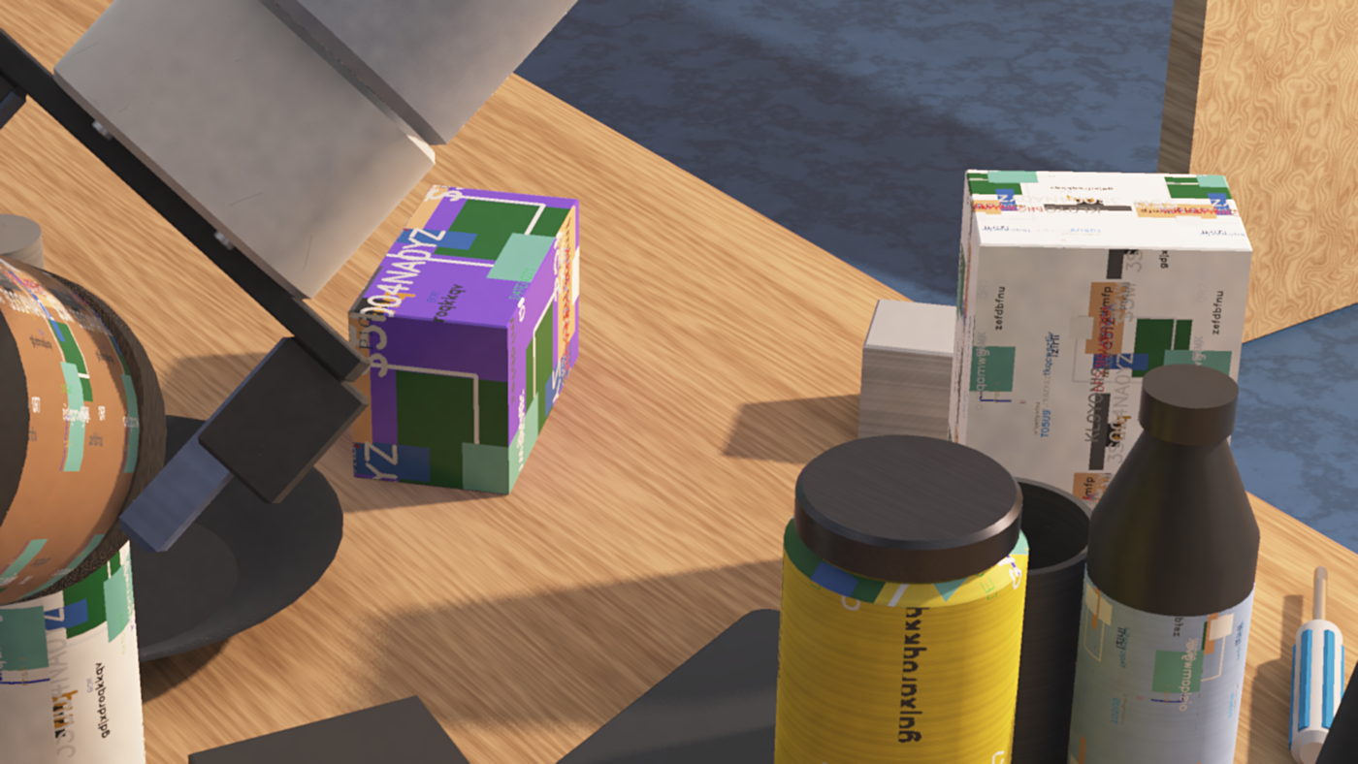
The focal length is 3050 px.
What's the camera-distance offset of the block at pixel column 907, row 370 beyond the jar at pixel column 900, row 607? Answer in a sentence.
The depth gap between the jar at pixel column 900, row 607 and the farther block at pixel column 907, row 370 is 34.5 centimetres.
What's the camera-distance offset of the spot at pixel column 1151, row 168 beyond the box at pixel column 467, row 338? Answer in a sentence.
The depth gap between the box at pixel column 467, row 338 and the farther spot at pixel column 1151, row 168 is 201.4 centimetres.
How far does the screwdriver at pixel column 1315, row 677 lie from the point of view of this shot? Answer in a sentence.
The camera sees the screwdriver at pixel column 1315, row 677 at a depth of 108.3 centimetres.
